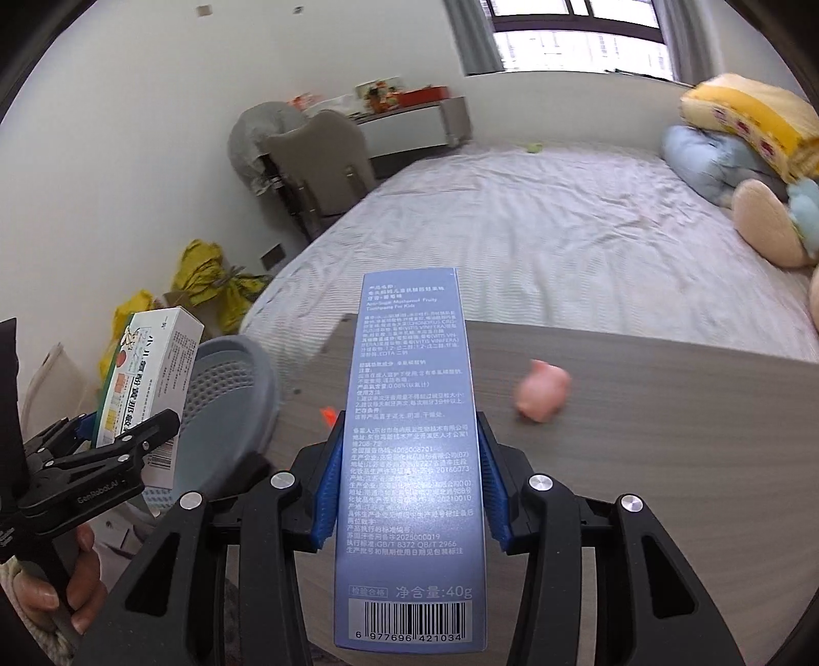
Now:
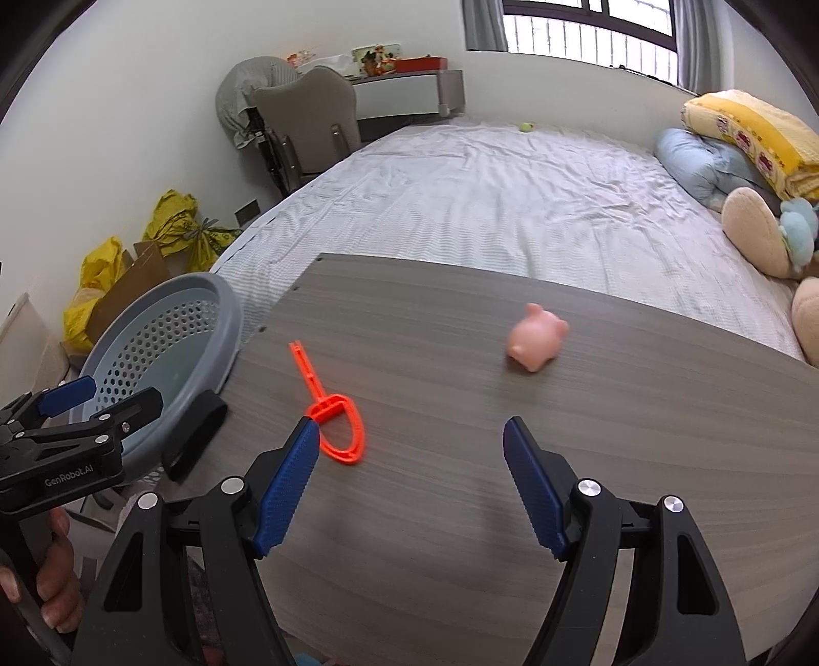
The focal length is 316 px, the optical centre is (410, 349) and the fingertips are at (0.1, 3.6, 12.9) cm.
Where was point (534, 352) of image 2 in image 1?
[538, 405]
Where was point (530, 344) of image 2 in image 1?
[534, 399]
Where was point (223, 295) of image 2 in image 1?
[256, 356]
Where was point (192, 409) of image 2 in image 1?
[240, 468]
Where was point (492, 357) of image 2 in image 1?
[502, 411]
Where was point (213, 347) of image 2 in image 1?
[253, 408]
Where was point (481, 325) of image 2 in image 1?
[491, 380]
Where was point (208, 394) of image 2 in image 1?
[253, 455]
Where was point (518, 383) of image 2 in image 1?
[526, 434]
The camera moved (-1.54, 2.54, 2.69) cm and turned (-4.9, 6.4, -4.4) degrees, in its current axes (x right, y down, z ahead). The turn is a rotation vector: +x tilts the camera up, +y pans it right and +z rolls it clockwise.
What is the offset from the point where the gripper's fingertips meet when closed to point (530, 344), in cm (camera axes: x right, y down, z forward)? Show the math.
In image 1: (534, 399)
Lens distortion: small
Corrected for the turn = (534, 399) rotated by (4.9, -6.4, 4.4) degrees = (491, 378)
Parallax in x = 491 - 530 = -39 px
Pixels from centre = 491 - 410 = 81 px
Depth = (focal length * move right - pixels from centre * move ahead) / parallax = (316 * (-1.54) - 81 * 2.69) / (-39) = (-486.64 - 217.89) / (-39) = -704.53 / (-39) = 18.1 cm
Right of the camera ~ 7.2 cm
Down from the camera ~ -0.3 cm
From the fingertips = (right, down, depth) - fingertips = (7.2, -0.3, 18.1) - (0.1, 3.6, 12.9) = (7.1, -3.9, 5.2) cm
Between the fingers? no
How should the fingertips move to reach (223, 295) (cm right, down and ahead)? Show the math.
In image 1: (256, 356)
Lens distortion: too large to triangulate
Depth by eye ~ 26.6 cm
Right of the camera ~ -18.3 cm
Down from the camera ~ -5.3 cm
From the fingertips = (right, down, depth) - fingertips = (-18.3, -5.3, 26.6) - (0.1, 3.6, 12.9) = (-18.4, -8.9, 13.7) cm
Between the fingers? no
